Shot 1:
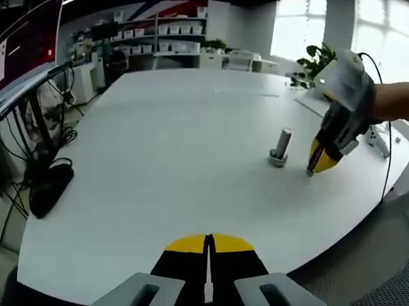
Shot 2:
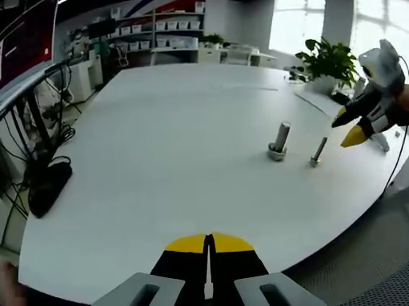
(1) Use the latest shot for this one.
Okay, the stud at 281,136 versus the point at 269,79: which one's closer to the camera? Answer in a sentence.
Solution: I'd say the stud at 281,136.
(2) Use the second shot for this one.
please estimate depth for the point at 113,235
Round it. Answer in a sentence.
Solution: The camera is 16 cm from the point at 113,235.
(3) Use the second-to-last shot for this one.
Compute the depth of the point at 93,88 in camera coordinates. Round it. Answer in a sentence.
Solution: I'd say 290 cm.
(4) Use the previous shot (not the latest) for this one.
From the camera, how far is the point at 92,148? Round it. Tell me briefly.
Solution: Estimated at 30 cm.
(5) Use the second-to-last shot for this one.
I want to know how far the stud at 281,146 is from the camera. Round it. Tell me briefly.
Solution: Roughly 27 cm from the viewpoint.
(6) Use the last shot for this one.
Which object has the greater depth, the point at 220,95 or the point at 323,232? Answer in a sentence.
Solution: The point at 220,95, it's more distant.
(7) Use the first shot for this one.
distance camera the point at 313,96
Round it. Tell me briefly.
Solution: 81 cm or so.
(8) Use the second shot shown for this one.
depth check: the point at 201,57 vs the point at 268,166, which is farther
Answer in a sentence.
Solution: The more distant is the point at 201,57.
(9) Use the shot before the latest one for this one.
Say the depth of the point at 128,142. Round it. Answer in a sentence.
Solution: It's roughly 32 cm from the lens.
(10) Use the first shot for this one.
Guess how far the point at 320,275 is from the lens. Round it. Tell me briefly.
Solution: About 13 cm.
